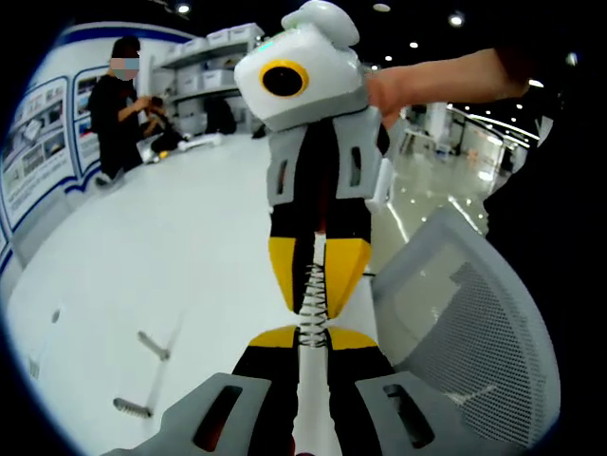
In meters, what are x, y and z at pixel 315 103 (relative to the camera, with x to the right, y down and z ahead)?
(0.005, -0.078, 0.103)

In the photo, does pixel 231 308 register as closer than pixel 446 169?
Yes

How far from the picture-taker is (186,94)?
5.069ft

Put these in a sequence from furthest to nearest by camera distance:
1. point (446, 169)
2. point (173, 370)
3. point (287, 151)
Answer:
point (446, 169), point (173, 370), point (287, 151)

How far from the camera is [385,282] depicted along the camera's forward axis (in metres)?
0.28

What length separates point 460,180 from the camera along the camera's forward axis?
3594 mm

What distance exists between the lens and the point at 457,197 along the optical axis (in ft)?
9.95

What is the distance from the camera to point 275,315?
0.802 feet

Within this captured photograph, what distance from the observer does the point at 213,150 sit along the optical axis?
0.96 meters

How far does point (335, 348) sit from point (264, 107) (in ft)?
0.46

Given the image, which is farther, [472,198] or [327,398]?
[472,198]

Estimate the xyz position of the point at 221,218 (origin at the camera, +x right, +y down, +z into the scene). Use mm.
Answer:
(-190, -31, 419)

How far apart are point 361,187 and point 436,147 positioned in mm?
6103

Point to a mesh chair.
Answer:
(473, 322)

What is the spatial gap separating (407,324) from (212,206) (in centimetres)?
47.7

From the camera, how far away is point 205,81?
165.7 centimetres

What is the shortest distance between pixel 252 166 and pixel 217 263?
50.4cm

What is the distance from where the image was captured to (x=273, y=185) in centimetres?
13.3
